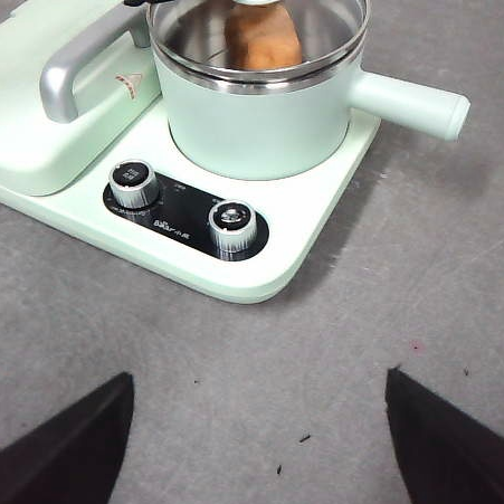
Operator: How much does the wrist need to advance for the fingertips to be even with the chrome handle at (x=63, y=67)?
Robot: 28.7 centimeters along the approach axis.
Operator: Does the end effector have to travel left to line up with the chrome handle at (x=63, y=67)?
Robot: Yep.
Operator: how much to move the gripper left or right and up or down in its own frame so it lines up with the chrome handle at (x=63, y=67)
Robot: You'd move 13.9 centimeters left and 7.4 centimeters up.
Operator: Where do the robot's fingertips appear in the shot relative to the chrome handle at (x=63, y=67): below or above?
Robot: In the shot, the robot's fingertips are below the chrome handle at (x=63, y=67).
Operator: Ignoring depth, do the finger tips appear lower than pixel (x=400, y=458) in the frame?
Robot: Nope.
